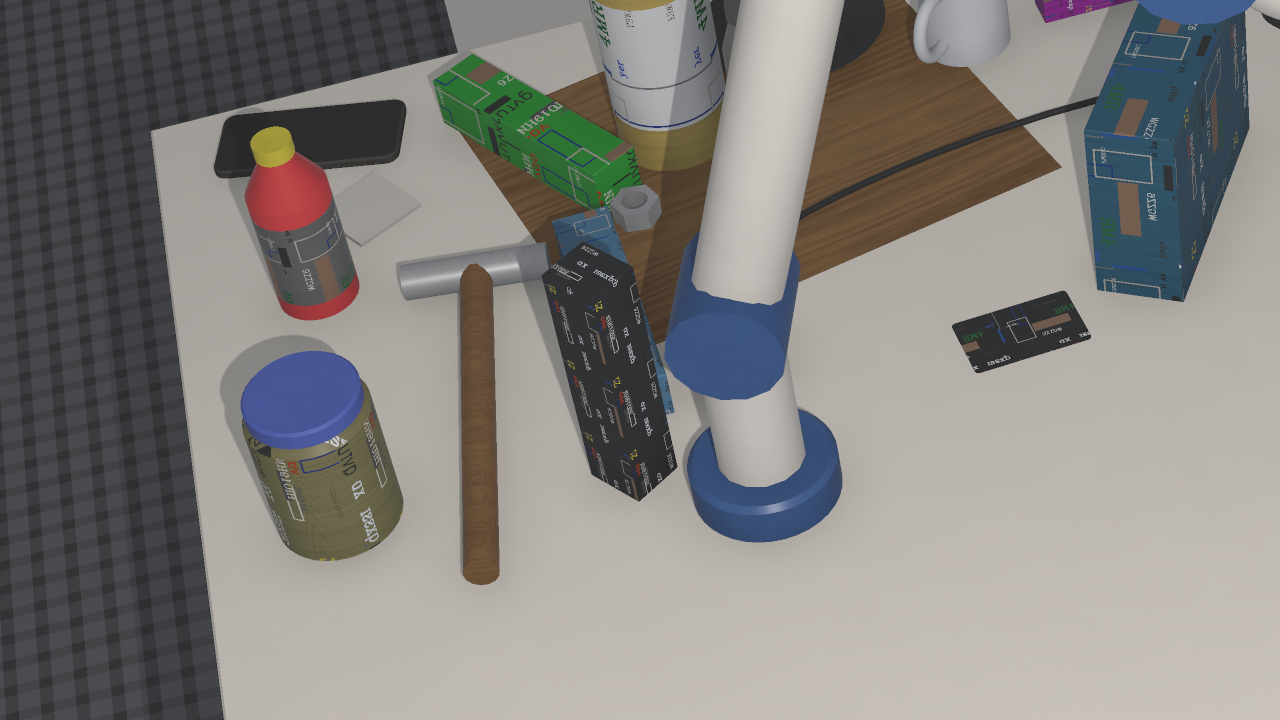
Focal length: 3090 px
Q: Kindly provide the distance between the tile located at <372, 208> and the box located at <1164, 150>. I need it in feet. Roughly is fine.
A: 2 ft or so.
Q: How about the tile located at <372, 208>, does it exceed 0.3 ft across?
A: No.
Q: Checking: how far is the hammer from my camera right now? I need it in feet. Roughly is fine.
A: Depth: 7 ft.
